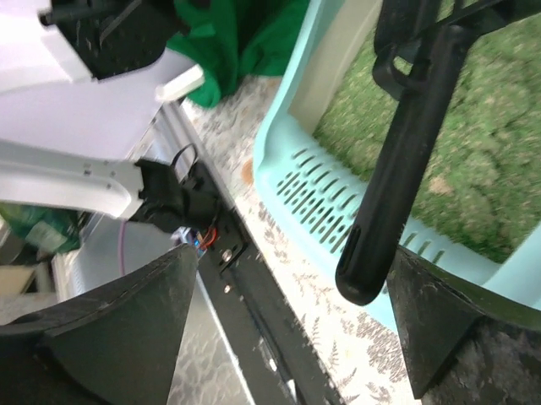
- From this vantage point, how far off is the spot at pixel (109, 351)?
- That's 0.082 meters.
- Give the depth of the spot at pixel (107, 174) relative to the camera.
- I'd say 0.447 meters.
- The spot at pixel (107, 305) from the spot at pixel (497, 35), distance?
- About 0.418 meters apart.
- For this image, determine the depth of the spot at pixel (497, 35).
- The spot at pixel (497, 35) sits about 0.349 meters away.
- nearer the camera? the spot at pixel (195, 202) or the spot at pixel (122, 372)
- Pretty sure it's the spot at pixel (122, 372).
